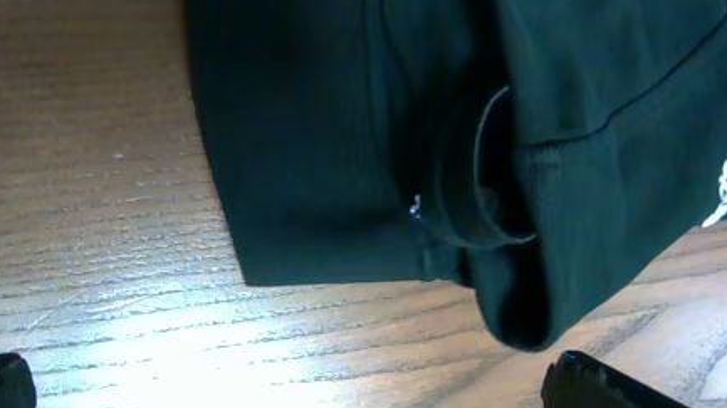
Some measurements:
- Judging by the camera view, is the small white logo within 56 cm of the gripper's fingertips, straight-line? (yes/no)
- yes
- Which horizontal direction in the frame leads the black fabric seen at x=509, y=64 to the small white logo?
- right
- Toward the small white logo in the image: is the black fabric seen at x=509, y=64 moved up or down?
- down
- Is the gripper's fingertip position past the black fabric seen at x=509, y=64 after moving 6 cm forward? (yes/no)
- no
